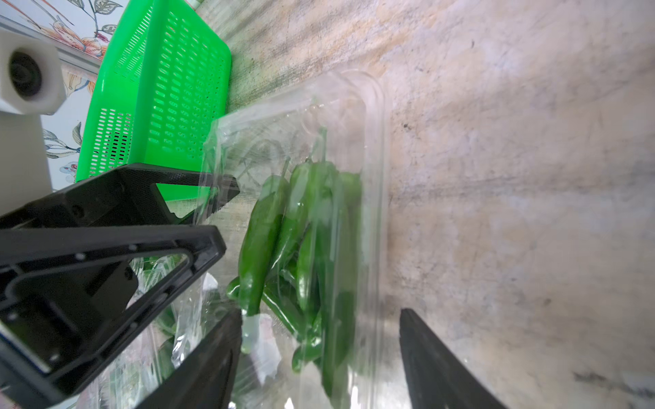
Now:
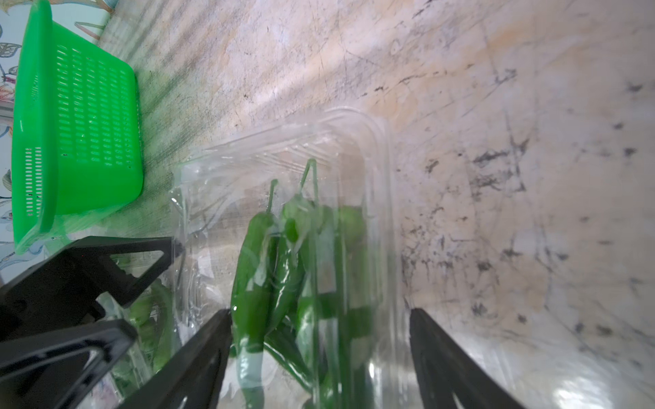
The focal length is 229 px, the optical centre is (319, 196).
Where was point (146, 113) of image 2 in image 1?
[237, 104]
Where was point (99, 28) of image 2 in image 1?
[198, 1]
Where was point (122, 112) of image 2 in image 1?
[214, 98]
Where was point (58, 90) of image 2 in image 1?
[161, 63]
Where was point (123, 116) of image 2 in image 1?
[214, 103]
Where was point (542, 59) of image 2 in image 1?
out of view
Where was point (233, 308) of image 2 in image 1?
moved
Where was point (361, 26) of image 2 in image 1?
out of view
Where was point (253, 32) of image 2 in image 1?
[439, 43]
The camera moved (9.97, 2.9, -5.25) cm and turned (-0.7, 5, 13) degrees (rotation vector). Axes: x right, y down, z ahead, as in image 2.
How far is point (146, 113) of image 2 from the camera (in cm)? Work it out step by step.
In image 1: (237, 104)
Lens distortion: small, but non-square pixels can throw off triangulation
Depth ~ 33.1 cm
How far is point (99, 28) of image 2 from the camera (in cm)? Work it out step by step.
In image 1: (198, 1)
Lens distortion: small, but non-square pixels can throw off triangulation
Depth ~ 43.5 cm
